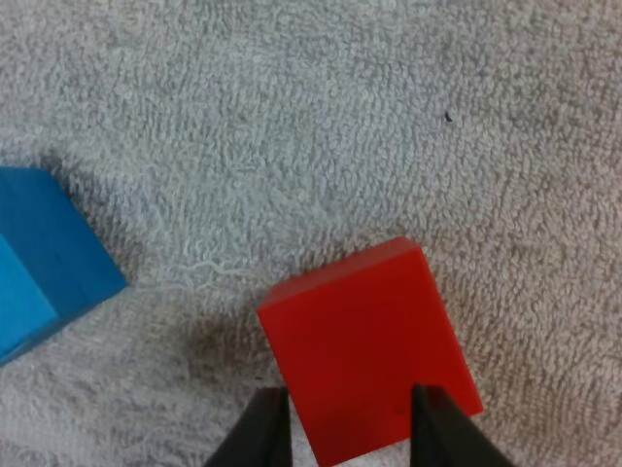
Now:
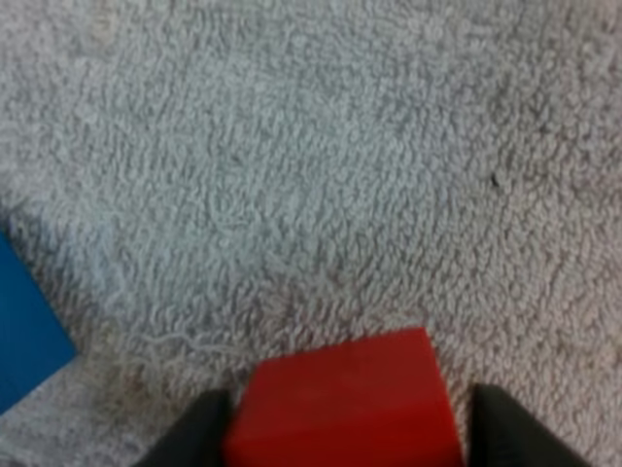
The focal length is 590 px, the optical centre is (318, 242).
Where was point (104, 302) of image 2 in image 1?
[146, 240]
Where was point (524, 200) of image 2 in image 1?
[473, 131]
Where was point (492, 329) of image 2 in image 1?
[457, 239]
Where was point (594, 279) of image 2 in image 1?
[535, 190]
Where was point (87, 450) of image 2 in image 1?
[139, 367]
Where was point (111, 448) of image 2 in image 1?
[158, 362]
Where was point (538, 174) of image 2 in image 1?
[482, 109]
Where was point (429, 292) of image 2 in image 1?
[404, 212]
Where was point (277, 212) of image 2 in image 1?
[278, 157]
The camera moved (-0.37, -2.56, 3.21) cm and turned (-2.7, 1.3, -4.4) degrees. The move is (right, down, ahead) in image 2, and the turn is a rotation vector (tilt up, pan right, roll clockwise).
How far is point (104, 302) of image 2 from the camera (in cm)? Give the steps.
In image 1: (146, 240)
Lens distortion: small
Without the rotation = (146, 240) rotated by (2.7, -1.3, 4.4) degrees = (133, 198)
Shift in y = 198 - 302 = -104 px
Pixels from centre = 198 - 242 = -44 px
Depth = (focal length * move down - pixels from centre * move ahead) / shift = (590 * (-2.56) - (-44) * 3.21) / (-104) = (-1510.4 - (-141.24)) / (-104) = -1369.16 / (-104) = 13.2 cm
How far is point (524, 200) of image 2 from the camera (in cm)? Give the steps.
In image 1: (473, 131)
Lens distortion: small
Without the rotation = (473, 131) rotated by (2.7, -1.3, 4.4) degrees = (469, 115)
Shift in y = 115 - 200 = -85 px
Pixels from centre = 115 - 242 = -127 px
Depth = (focal length * move down - pixels from centre * move ahead) / shift = (590 * (-2.56) - (-127) * 3.21) / (-85) = (-1510.4 - (-407.67)) / (-85) = -1102.73 / (-85) = 13.0 cm
